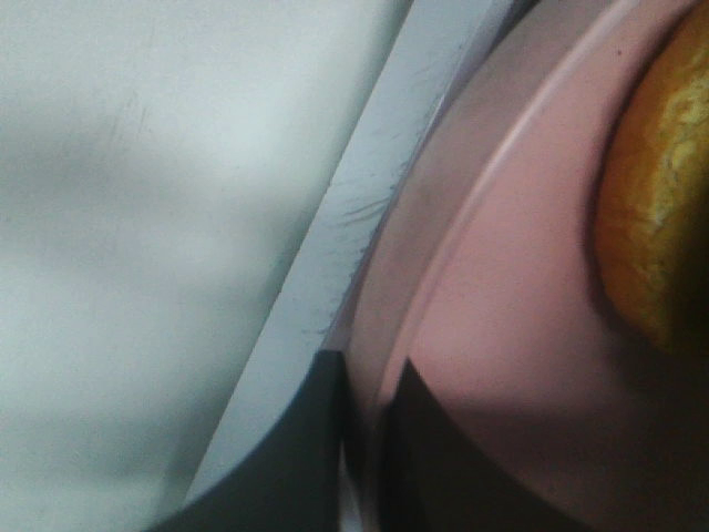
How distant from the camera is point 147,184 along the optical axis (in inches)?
6.07

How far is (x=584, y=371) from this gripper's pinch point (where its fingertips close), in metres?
0.059

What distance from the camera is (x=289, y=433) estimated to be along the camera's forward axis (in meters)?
0.083

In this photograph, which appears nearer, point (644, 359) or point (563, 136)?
point (563, 136)

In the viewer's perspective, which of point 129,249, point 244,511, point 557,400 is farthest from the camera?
point 129,249

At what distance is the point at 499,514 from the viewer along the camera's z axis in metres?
0.063

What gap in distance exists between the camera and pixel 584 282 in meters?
0.128

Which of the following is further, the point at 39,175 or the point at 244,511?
the point at 39,175

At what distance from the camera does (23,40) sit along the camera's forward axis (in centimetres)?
12.7

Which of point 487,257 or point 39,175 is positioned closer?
point 487,257

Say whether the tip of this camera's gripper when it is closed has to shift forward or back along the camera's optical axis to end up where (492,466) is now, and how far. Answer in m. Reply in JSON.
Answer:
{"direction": "back", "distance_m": 0.045}

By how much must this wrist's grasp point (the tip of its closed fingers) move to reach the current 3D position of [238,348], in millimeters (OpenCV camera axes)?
(-40, 5, 71)

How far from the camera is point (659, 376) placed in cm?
14.7

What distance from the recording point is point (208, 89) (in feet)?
0.504

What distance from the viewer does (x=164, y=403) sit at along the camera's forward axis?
0.183m

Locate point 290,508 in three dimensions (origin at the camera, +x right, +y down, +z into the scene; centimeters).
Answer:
(-0.7, 3.0, 6.3)

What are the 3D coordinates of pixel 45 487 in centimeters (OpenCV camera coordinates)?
(-9.4, 7.4, 17.1)

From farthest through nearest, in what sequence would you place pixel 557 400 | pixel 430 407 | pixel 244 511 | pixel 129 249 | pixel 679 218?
pixel 129 249, pixel 557 400, pixel 679 218, pixel 430 407, pixel 244 511

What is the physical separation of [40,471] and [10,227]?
0.256 feet

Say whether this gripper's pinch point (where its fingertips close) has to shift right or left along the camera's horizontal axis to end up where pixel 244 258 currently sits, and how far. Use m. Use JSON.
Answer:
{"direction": "left", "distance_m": 0.036}

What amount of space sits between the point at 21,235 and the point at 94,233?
0.017m

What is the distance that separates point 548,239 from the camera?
0.387ft

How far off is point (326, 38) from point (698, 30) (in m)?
0.098

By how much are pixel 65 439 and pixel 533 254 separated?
147 mm

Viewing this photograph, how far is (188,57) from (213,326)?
3.31 inches

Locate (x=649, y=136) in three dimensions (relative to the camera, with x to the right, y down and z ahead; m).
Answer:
(0.059, -0.021, 0.111)

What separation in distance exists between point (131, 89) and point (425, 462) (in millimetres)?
118
